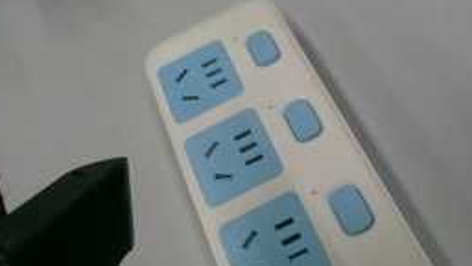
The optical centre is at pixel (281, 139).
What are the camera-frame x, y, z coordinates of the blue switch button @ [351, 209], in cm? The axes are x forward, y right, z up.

14.9, 2.6, -2.6

